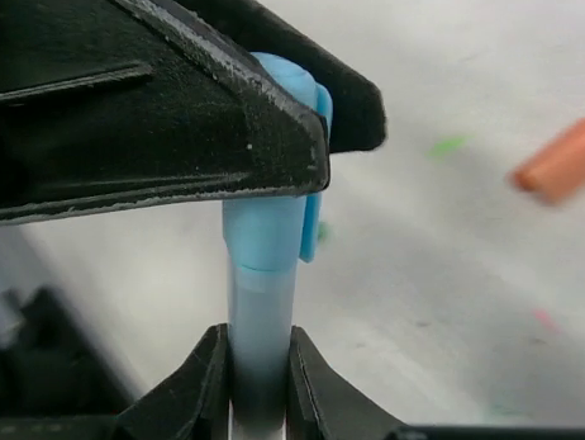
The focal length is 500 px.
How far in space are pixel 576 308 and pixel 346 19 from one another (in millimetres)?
206

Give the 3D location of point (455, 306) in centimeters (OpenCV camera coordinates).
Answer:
(7.9, 4.2, 24.4)

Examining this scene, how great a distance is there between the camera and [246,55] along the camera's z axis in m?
0.089

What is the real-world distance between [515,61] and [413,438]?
25.9 cm

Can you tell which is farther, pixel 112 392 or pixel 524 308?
pixel 112 392

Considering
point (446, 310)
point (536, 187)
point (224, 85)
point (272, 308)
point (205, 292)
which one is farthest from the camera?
point (205, 292)

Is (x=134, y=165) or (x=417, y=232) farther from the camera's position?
(x=417, y=232)

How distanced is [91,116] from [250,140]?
0.034 metres

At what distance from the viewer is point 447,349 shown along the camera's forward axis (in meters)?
0.241

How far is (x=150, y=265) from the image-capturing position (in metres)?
0.362

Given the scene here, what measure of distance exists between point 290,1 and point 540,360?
0.262 metres

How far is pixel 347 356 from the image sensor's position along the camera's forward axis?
0.267 m

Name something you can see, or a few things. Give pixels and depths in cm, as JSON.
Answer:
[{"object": "orange cap", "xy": [575, 157], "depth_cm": 21.9}, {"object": "pale marker barrel", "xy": [258, 304], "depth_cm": 11.4}]

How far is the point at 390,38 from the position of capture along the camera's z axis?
0.965ft

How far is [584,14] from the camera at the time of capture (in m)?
0.243

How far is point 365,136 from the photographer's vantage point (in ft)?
0.378

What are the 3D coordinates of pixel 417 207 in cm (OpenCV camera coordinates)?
(6.5, -0.6, 26.5)

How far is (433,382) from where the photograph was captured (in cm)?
24.2
